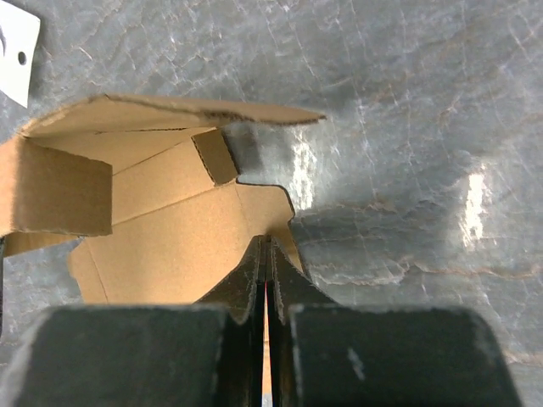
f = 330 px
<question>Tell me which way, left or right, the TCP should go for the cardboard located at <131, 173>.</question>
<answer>left</answer>
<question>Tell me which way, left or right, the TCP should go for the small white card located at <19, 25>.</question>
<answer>left</answer>
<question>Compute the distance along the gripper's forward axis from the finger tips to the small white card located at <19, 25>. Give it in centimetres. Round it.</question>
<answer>12</answer>
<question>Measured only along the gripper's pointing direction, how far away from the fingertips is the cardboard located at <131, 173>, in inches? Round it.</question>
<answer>2</answer>
